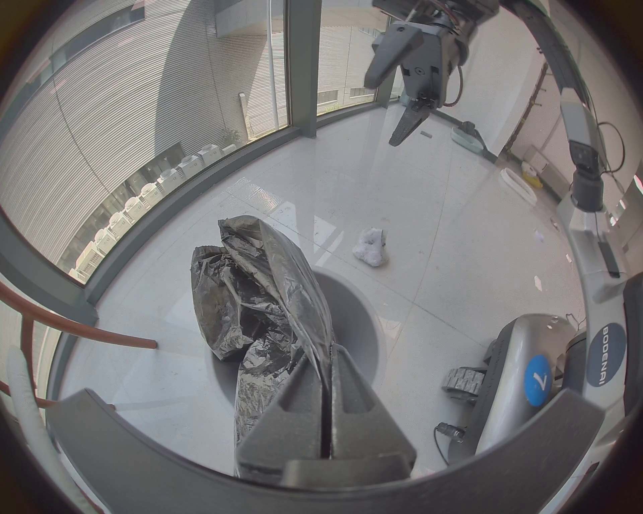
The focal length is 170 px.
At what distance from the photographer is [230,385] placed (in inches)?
6.52

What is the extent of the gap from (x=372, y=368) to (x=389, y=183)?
793mm

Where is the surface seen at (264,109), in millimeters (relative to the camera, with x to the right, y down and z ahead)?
(-295, -782, 720)

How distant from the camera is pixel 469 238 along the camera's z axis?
61.0 centimetres

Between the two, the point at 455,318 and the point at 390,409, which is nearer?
the point at 390,409

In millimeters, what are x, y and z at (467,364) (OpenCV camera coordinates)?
(433, 315, 366)

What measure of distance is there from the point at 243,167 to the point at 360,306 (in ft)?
2.794

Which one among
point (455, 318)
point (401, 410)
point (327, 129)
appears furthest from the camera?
point (327, 129)

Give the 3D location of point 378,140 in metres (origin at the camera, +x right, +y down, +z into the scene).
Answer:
(0.393, -0.802, 1.009)

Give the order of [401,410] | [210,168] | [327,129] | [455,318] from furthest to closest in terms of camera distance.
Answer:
[327,129] > [210,168] > [455,318] > [401,410]

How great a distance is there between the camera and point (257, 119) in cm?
72.6

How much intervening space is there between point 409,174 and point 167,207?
1.143 metres

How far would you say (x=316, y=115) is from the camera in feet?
2.825

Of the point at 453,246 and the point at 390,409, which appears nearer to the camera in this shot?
the point at 390,409

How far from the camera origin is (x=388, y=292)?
48.1cm

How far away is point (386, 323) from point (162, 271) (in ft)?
2.366

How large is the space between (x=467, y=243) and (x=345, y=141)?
884 millimetres

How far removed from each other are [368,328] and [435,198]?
2.643ft

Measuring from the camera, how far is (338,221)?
605 millimetres

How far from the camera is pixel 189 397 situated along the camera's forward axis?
0.299 m

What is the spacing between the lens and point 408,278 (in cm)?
50.7

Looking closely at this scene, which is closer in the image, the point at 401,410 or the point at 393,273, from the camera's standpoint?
the point at 401,410

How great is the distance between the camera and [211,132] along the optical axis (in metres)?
0.579
